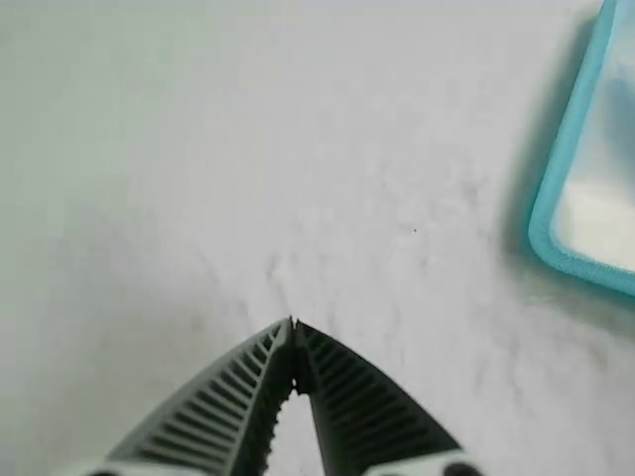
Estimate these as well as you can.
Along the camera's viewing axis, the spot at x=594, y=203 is 22.3 centimetres out.
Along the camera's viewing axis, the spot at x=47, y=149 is 29.7 centimetres out.
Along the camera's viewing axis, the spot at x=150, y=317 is 23.0 centimetres out.
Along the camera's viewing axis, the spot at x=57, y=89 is 32.2 centimetres out.
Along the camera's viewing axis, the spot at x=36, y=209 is 27.4 centimetres out.
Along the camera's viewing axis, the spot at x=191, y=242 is 24.7 centimetres out.
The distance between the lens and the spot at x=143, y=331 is 22.7 centimetres.
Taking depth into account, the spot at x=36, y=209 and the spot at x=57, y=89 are 10.2 centimetres apart.
